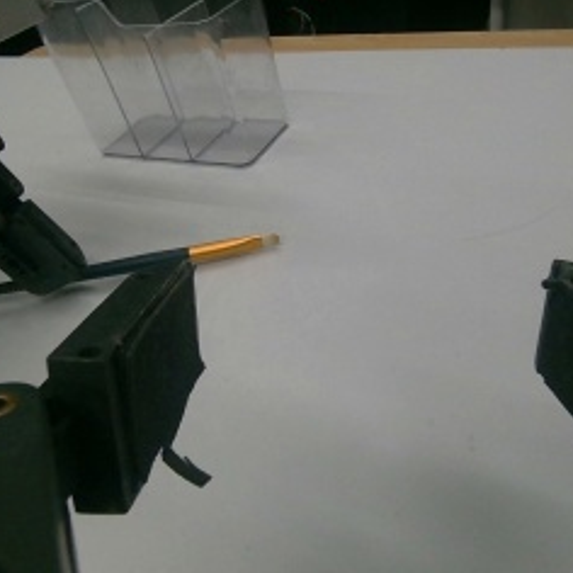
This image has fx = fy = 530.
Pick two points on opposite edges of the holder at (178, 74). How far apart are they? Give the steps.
Physical span: about 13.7 cm
Edges: (61, 78), (278, 78)
Span in the image = 278 - 61 = 217 px
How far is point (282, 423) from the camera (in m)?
0.18
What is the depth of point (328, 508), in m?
0.16
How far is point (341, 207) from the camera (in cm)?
27.5
